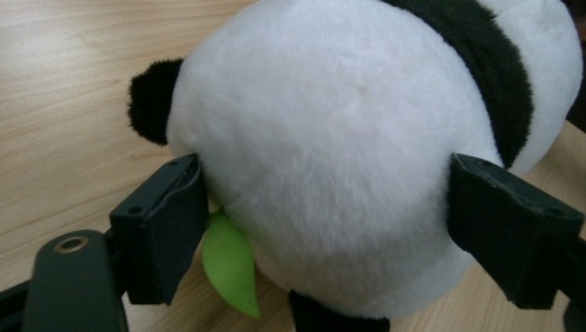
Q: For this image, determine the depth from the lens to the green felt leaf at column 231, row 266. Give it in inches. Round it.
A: 3 in.
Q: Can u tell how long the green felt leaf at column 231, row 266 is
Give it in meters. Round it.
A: 0.03 m.
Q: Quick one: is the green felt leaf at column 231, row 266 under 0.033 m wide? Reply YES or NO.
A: YES.
